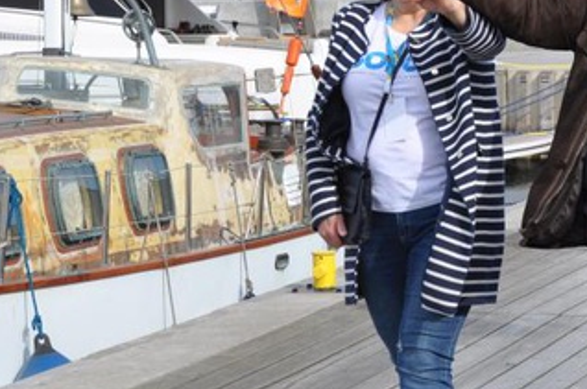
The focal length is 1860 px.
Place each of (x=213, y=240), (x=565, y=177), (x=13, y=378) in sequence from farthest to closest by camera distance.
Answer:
(x=213, y=240), (x=13, y=378), (x=565, y=177)

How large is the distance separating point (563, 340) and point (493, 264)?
10.4 ft

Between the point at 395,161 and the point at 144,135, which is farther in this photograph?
the point at 144,135

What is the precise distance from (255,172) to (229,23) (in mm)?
17210

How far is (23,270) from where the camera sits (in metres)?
10.6

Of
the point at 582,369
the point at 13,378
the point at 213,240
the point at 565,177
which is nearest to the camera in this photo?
the point at 565,177

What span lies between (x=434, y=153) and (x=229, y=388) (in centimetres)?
263

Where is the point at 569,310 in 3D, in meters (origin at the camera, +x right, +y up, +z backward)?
(1.35, -0.57, -9.05)

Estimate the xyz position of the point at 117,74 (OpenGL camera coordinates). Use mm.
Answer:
(-1199, 819, -12747)

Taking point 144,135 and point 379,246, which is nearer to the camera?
point 379,246

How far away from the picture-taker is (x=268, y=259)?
13215mm

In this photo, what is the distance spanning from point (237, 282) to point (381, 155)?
758 centimetres

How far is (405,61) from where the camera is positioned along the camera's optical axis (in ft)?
16.9

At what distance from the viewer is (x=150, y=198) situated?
471 inches

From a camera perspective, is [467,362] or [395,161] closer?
[395,161]

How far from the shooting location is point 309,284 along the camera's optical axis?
9.89 metres

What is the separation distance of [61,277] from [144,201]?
1.29 meters

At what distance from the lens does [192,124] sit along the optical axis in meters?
12.6

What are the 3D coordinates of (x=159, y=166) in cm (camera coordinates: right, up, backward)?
(-86, 18, -1209)

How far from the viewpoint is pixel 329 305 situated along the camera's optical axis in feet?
30.4

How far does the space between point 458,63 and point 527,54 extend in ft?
119

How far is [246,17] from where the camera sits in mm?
35090

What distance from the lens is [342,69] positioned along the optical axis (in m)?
5.23
